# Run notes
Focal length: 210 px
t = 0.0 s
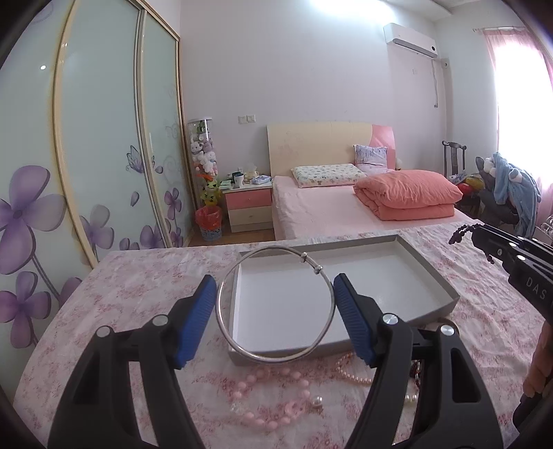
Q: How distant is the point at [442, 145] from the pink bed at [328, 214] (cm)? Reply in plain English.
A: Straight-line distance, the pink bed at [328, 214] to the point at [442, 145]: 252.0 centimetres.
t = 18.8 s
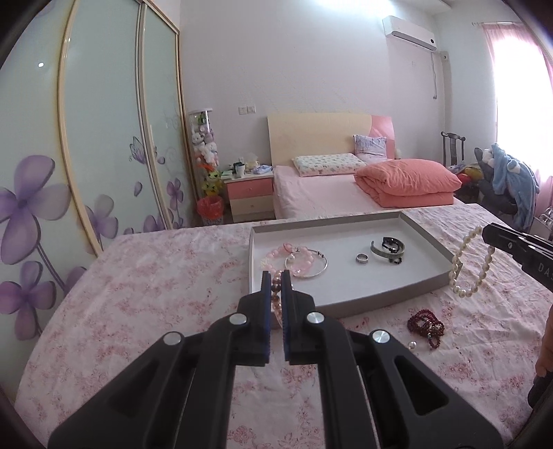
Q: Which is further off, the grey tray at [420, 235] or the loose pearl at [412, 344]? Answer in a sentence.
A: Of the grey tray at [420, 235] and the loose pearl at [412, 344], the one farther from the camera is the grey tray.
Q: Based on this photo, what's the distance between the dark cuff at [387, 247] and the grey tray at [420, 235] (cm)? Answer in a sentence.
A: The actual distance between the dark cuff at [387, 247] and the grey tray at [420, 235] is close to 8.6 centimetres.
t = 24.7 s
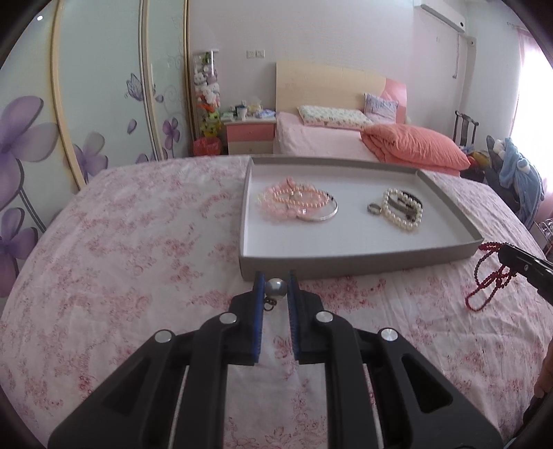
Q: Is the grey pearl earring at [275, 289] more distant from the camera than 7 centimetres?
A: yes
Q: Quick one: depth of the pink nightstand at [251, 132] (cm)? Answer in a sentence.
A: The estimated depth of the pink nightstand at [251, 132] from the camera is 180.1 centimetres.
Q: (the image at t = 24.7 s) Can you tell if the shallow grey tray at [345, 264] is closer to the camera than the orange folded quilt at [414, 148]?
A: yes
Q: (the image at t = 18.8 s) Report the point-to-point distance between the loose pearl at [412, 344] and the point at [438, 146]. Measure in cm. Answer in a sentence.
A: The loose pearl at [412, 344] and the point at [438, 146] are 330.1 centimetres apart.
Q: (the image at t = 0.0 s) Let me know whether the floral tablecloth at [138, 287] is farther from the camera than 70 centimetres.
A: no
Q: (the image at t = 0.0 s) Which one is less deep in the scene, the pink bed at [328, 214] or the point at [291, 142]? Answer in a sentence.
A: Looking at the pink bed at [328, 214] and the point at [291, 142], what sits nearer the lens is the pink bed at [328, 214].
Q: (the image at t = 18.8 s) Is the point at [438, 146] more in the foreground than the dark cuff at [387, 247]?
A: no
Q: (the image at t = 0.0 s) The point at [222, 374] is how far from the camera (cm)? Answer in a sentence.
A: The distance from the camera to the point at [222, 374] is 19.9 centimetres.
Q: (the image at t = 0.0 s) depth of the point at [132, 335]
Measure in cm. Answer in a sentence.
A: From the lens, the point at [132, 335] is about 6.3 centimetres away.
